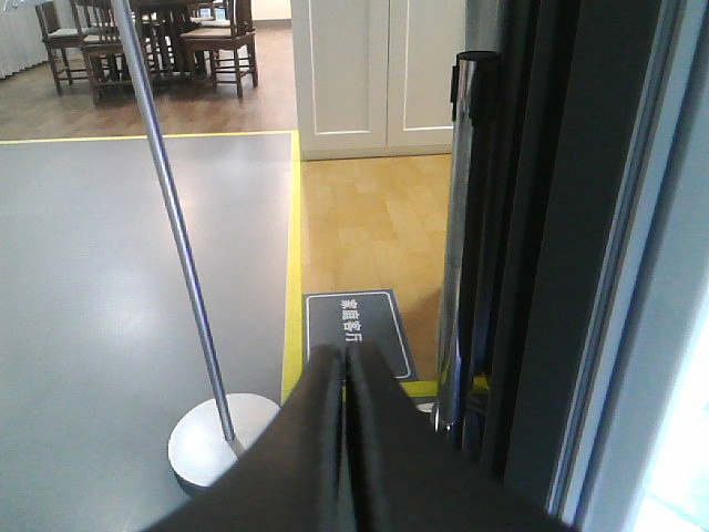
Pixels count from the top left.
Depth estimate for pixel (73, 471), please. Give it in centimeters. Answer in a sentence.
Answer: The distance from the camera to pixel (73, 471) is 118.5 cm.
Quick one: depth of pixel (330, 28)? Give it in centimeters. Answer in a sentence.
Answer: Pixel (330, 28) is at a depth of 270.5 cm.
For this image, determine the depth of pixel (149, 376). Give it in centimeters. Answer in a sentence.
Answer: The estimated depth of pixel (149, 376) from the camera is 144.7 cm.
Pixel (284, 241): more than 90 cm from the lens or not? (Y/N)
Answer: Y
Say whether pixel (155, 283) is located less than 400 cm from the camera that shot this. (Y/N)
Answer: Y
